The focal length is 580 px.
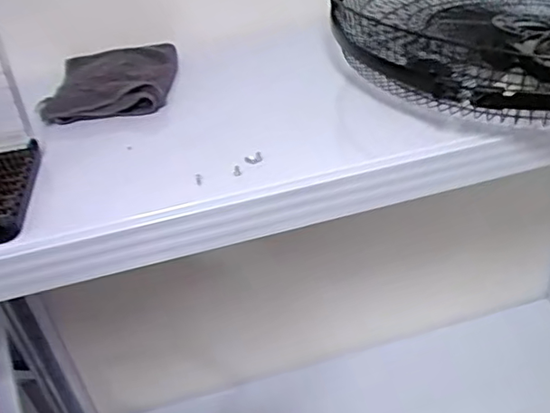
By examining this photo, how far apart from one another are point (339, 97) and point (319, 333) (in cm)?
64.5

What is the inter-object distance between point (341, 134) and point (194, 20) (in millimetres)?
332

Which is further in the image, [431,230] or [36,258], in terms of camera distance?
[431,230]

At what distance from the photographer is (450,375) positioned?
126.3 cm

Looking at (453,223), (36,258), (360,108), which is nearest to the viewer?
(36,258)

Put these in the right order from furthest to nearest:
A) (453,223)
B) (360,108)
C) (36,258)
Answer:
(453,223) > (360,108) > (36,258)

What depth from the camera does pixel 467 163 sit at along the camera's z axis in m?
0.597

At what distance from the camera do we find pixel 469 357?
4.168 feet

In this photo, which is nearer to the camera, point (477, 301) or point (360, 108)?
point (360, 108)

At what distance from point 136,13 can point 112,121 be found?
32.3 centimetres

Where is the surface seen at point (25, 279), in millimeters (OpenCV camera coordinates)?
(-232, 68, 542)

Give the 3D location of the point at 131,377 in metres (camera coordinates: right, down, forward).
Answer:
(-0.309, 0.368, 1.257)

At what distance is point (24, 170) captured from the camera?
60.8 cm

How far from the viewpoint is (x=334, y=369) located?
1313mm

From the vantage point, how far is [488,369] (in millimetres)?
1250

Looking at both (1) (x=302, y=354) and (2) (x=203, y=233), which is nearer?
(2) (x=203, y=233)

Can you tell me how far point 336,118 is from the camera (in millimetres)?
846

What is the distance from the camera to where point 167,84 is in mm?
745

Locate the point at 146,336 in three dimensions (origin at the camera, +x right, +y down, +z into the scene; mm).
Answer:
(-274, 276, 1239)

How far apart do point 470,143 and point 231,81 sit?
0.376m

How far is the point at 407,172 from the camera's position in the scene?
0.581m

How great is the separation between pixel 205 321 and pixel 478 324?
613mm

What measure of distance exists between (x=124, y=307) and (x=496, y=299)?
82.8 centimetres
